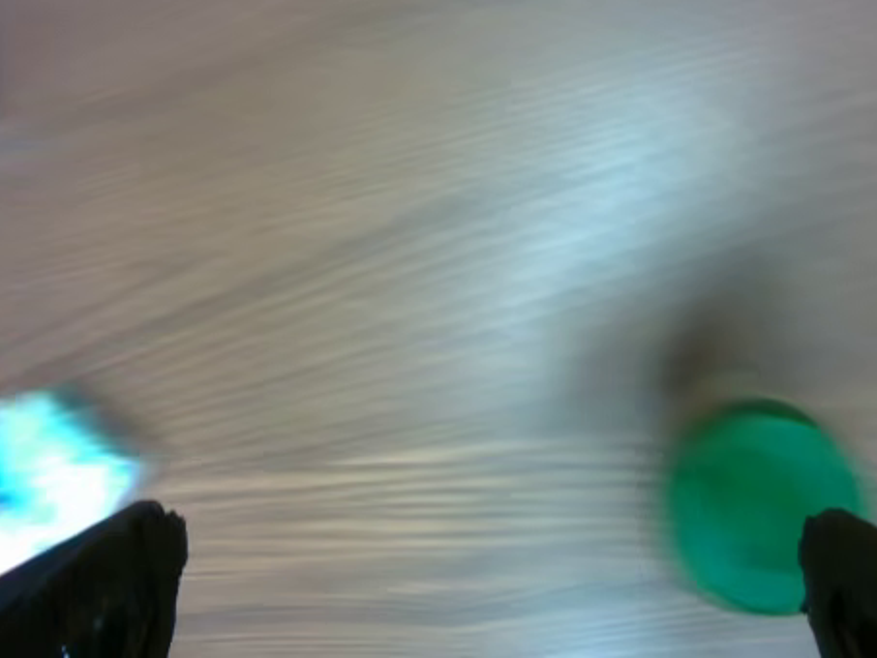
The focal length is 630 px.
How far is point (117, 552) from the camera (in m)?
0.080
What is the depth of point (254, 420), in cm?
33.0
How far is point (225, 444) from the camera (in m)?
0.336
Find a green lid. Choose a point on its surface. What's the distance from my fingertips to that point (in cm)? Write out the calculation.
Where the fingertips would meet: at (504, 537), depth ~ 9.5 cm
Green lid: at (763, 473), depth ~ 19.7 cm
Forward = object depth - fingertip depth = 19.7 - 9.5 = 10.2 cm
Right of the fingertips ~ 8.2 cm
Down from the fingertips ~ 1.8 cm
Total distance = sqrt(forward**2 + right**2 + down**2) = sqrt(10.2**2 + 8.2**2 + 1.8**2) = 13.2 cm
